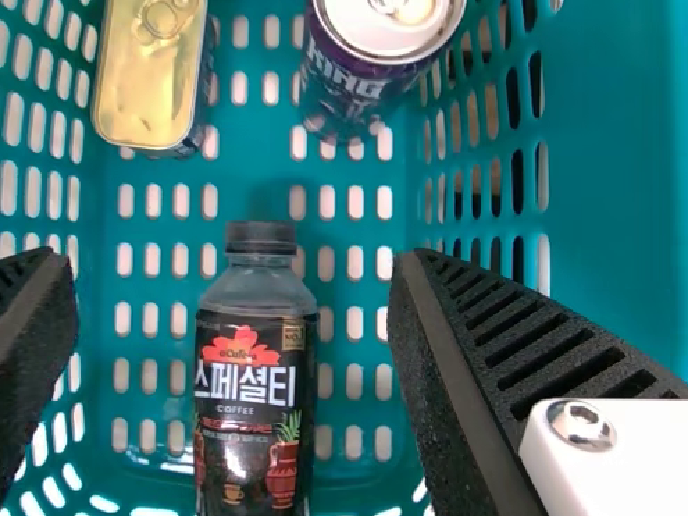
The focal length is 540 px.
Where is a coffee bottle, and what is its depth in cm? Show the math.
Position in the image: (253, 426)
Opposite edges: (193, 382), (314, 386)
Size in the image = sqrt((314 - 193)^2 + (386 - 382)^2) = 121 px
Actual size ≈ 6.2 cm
Depth = focal length * actual size / size in the image = 540 * 6.2 / 121 = 27.7 cm
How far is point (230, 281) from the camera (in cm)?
28.6
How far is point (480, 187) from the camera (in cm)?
24.2
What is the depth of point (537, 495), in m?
0.063
